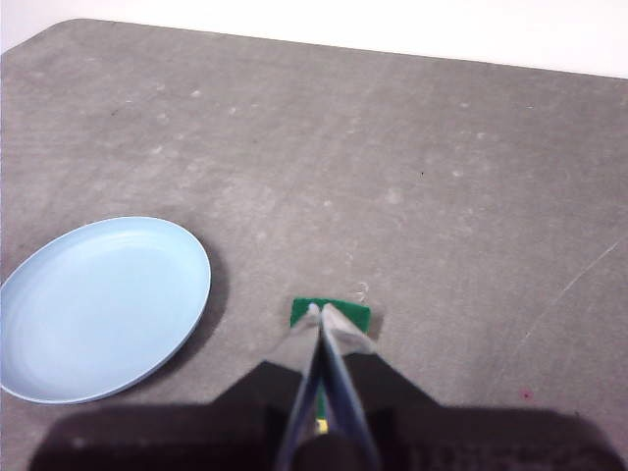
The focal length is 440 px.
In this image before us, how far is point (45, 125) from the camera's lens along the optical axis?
64.3cm

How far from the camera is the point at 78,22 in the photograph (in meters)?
0.900

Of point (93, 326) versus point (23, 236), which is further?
point (23, 236)

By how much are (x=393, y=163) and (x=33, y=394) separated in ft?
1.409

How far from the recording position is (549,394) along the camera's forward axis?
34.7 cm

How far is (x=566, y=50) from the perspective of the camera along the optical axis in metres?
0.642

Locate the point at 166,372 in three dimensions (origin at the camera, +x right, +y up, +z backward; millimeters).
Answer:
(-132, -118, -379)

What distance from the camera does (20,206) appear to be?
1.737ft

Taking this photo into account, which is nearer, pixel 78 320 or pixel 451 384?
pixel 451 384

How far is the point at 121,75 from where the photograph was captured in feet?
2.407

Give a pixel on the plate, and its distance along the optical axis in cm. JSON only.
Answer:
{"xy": [101, 305], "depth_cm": 41.6}

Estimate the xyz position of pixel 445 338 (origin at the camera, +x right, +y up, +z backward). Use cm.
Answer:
(10.8, -9.0, -38.4)

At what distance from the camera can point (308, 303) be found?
0.377 meters

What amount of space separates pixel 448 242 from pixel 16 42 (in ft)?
3.047

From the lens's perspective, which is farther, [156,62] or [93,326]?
[156,62]

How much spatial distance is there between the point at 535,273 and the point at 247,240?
289 millimetres

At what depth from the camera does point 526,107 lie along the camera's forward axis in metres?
0.608

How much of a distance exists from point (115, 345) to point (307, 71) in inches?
20.03

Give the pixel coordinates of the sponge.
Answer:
(351, 314)
